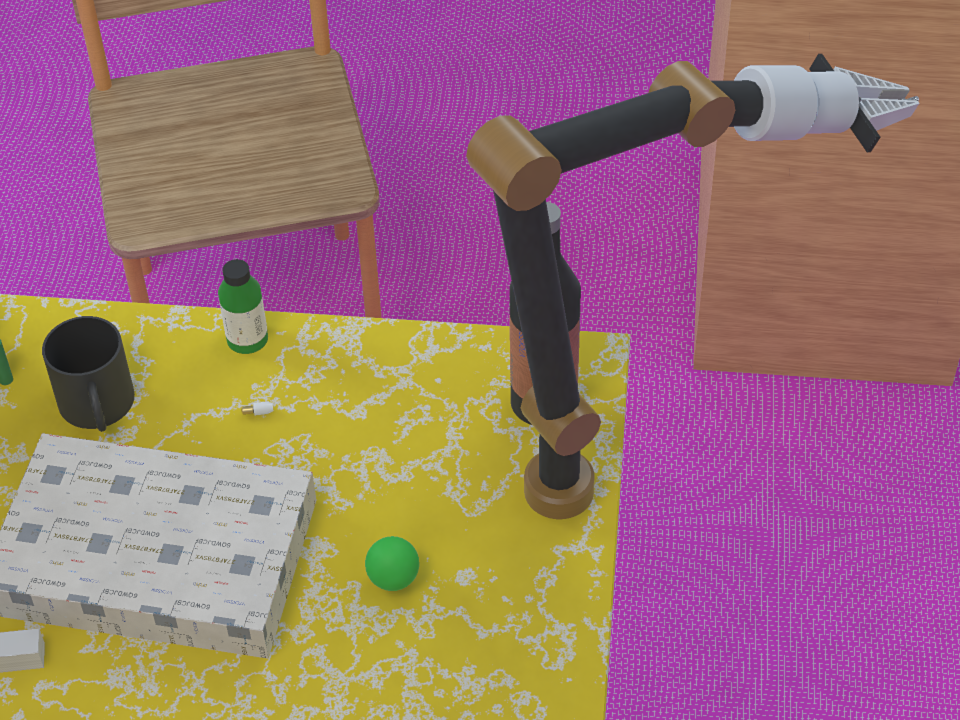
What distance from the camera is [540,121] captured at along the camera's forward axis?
3.85 m

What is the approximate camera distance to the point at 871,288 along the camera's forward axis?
3.20m

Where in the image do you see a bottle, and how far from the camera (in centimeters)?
[242, 308], 214.9 centimeters

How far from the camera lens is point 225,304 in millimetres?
2150

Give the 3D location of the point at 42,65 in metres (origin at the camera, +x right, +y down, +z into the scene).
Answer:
(-0.918, -0.618, 3.989)

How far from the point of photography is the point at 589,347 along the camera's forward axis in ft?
7.23

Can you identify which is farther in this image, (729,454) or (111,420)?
(729,454)

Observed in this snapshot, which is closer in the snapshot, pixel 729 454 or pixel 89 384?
pixel 89 384

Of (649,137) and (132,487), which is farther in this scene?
(132,487)

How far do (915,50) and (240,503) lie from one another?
1.35m

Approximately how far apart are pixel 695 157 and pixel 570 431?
1.92 meters

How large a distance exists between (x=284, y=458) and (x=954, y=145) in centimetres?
134.2

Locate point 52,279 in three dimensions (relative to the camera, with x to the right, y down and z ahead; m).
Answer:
(-0.807, -0.152, 3.588)

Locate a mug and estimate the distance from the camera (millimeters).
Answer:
[95, 388], 2073 millimeters

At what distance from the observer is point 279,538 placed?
197.3cm

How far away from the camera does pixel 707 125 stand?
1800 millimetres

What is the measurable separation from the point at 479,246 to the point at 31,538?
1.76 m

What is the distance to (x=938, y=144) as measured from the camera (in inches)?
115.97

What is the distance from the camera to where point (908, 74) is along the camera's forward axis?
284.7 centimetres
